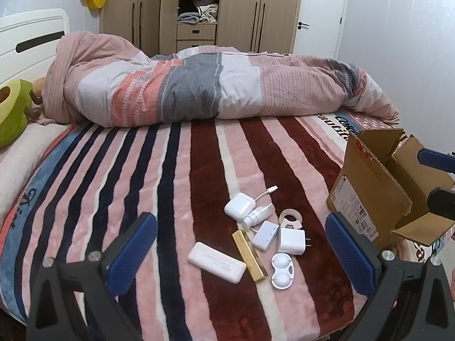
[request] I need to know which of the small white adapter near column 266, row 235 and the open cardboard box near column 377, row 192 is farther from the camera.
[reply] The small white adapter is the farther one.
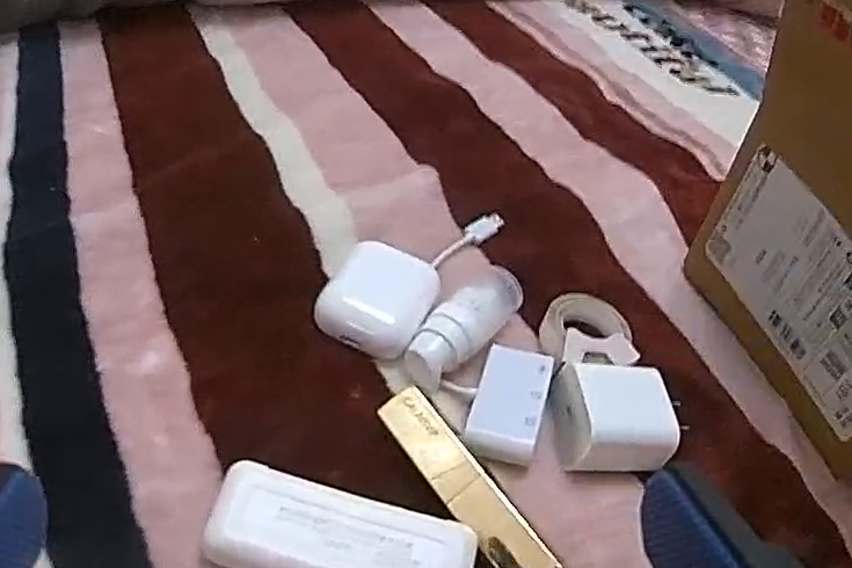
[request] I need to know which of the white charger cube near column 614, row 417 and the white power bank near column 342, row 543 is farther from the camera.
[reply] The white charger cube is the farther one.
